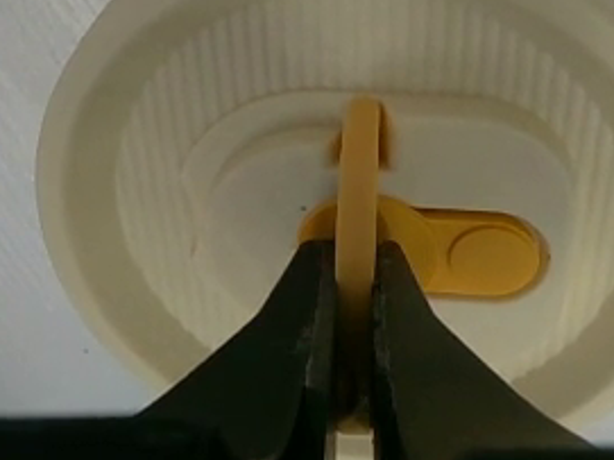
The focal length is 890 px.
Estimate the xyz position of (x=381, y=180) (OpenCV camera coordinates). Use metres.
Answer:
(0.012, -0.008, 0.143)

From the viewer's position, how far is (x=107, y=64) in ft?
0.448

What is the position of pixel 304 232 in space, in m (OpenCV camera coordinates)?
(0.000, 0.000, 0.147)

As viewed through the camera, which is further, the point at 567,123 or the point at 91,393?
the point at 91,393

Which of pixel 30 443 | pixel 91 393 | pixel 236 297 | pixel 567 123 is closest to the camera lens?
pixel 30 443

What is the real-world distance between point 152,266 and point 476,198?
6.0 centimetres

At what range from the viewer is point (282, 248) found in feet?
0.494

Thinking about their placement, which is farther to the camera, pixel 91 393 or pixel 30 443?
pixel 91 393

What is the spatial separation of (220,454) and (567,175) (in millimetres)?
108

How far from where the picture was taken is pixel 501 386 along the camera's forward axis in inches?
3.24

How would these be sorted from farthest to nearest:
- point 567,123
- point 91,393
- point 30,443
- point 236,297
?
point 91,393, point 236,297, point 567,123, point 30,443

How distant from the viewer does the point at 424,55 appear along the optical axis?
0.131m

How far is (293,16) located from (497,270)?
55 millimetres

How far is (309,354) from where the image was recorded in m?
0.095

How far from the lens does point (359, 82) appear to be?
0.443 feet

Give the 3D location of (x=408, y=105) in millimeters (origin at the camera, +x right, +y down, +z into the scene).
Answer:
(16, -19, 136)

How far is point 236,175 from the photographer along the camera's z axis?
0.142 metres

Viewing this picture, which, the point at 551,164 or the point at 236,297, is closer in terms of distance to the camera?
the point at 551,164

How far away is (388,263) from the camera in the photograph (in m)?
0.127

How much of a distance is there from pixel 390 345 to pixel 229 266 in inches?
2.44

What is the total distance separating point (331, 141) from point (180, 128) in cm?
2.5

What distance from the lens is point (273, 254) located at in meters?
0.152
